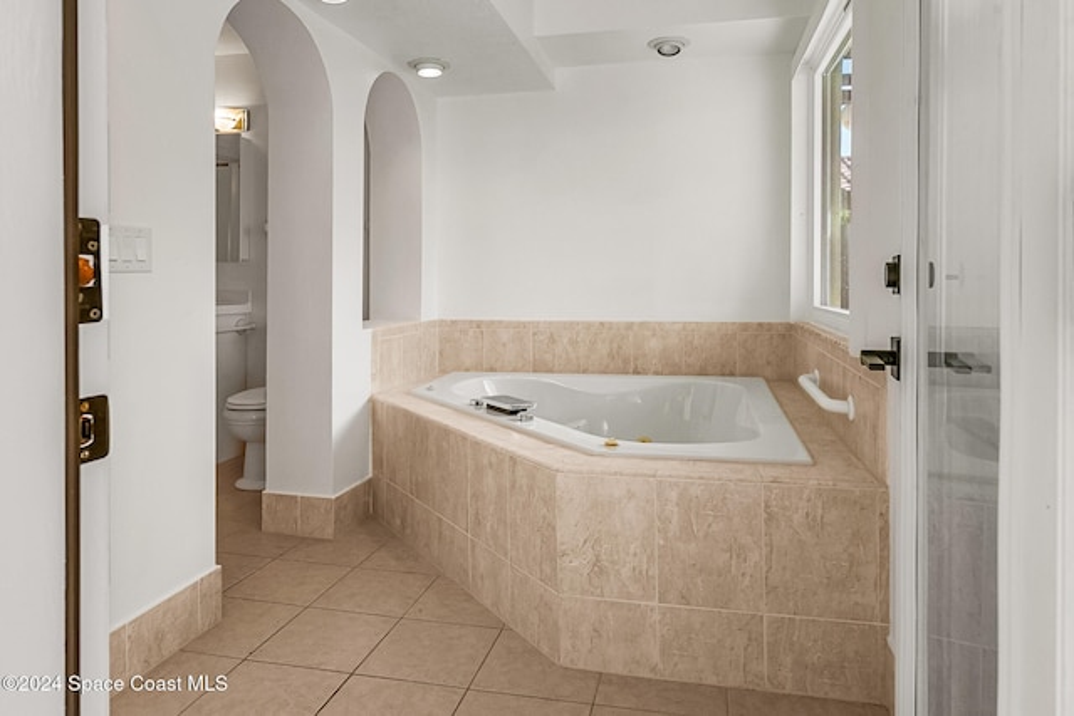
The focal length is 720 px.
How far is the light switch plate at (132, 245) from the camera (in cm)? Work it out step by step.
Edges: (130, 225), (130, 273)
Actual size ≈ 12.1 cm
Apparent size = 273 - 225 = 48 px
Distance from the camera = focal length * actual size / apparent size = 720 * 12.1 / 48 = 181.5 cm
